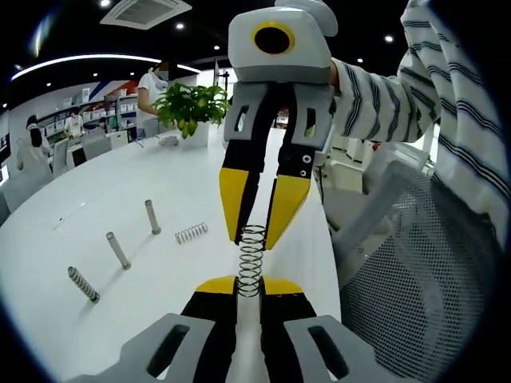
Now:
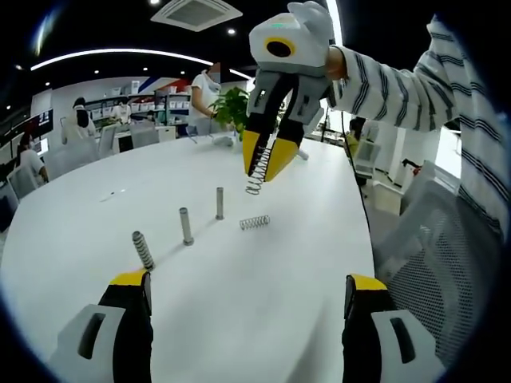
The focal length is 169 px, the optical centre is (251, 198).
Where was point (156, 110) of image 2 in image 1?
[107, 116]
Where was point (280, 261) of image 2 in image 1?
[221, 275]
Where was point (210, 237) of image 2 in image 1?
[146, 256]
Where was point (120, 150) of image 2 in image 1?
[75, 164]
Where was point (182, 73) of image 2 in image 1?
[132, 74]
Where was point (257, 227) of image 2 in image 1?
[195, 237]
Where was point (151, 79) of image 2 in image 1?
[101, 84]
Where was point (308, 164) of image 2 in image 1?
hidden
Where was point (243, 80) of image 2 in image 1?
[192, 75]
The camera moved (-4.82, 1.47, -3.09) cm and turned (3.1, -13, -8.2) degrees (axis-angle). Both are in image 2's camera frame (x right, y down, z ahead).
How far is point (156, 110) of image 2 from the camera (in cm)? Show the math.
Same point in image 1: (107, 116)
Lens distortion: too large to triangulate
Depth by eye ≈ 391.6 cm
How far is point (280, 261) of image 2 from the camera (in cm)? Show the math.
Same point in image 1: (221, 275)
Lens distortion: too large to triangulate
Depth by eye ≈ 21.9 cm
